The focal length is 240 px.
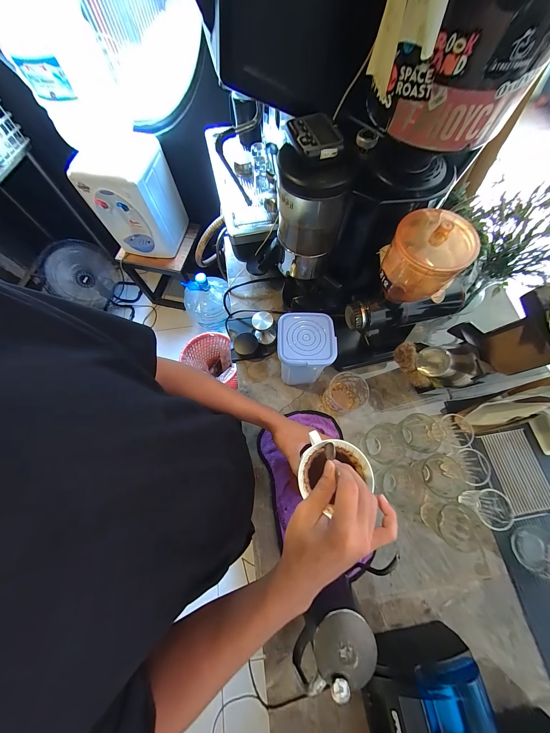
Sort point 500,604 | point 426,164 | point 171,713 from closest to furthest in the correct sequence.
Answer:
point 171,713 < point 426,164 < point 500,604

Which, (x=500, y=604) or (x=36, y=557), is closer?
(x=36, y=557)

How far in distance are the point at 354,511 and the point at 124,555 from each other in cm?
19.3

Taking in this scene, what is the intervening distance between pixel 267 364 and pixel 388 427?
0.324 metres

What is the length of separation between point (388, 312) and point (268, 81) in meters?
0.388

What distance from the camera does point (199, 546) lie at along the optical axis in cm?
23.9

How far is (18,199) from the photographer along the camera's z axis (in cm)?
135.6

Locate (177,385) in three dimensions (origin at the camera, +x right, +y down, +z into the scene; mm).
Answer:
(-166, 31, 403)

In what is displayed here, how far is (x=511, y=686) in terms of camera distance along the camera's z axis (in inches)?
16.60

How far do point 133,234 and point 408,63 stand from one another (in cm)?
135.8

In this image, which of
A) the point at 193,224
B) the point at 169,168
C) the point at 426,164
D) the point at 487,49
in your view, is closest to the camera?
the point at 487,49

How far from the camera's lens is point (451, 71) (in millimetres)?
224

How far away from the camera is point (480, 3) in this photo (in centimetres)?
20.3

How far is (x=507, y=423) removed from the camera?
487 mm

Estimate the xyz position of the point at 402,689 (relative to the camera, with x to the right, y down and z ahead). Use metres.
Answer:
(0.192, 0.488, 0.359)

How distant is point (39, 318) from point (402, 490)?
2.104 feet

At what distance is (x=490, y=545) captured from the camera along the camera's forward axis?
48.9 centimetres

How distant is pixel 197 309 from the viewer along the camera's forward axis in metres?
1.289

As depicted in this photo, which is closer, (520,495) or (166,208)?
(520,495)

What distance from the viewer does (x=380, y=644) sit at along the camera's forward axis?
0.414 meters

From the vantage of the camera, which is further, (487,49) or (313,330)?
(313,330)

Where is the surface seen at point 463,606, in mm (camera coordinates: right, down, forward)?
(359, 458, 452)

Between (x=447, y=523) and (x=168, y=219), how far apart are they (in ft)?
5.144
